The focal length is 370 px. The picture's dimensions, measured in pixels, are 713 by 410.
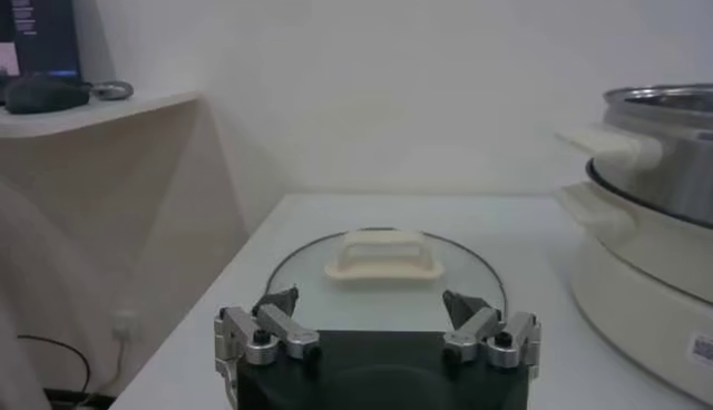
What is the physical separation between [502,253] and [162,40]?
699 mm

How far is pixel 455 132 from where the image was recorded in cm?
66.7

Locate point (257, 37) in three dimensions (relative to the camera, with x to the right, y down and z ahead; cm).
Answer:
(-18.0, -30.3, 65.3)

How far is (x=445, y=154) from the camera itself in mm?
683

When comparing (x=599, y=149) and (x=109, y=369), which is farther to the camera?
(x=109, y=369)

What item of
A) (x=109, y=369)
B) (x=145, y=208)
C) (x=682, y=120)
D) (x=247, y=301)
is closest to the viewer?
(x=682, y=120)

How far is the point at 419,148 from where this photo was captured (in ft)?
2.252

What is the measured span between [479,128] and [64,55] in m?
0.772

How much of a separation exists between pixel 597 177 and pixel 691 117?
4.00 inches

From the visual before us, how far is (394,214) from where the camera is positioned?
0.629m

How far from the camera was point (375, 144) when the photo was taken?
69.4 cm

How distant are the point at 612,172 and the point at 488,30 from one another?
1.254ft

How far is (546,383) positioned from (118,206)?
891 millimetres

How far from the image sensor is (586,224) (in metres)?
0.311

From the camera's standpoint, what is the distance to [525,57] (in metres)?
0.607

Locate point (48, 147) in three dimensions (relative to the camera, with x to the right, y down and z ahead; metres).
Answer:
(-0.676, -0.128, 0.791)

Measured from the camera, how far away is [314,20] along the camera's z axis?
63.0 centimetres

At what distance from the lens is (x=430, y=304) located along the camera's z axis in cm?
41.3

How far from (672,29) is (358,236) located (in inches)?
23.44

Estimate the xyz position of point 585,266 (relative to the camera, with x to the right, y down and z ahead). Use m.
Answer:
(0.236, 0.063, 0.378)

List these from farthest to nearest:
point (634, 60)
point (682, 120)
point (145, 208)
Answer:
point (145, 208), point (634, 60), point (682, 120)

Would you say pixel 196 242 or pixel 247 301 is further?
pixel 196 242

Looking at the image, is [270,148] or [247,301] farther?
[270,148]
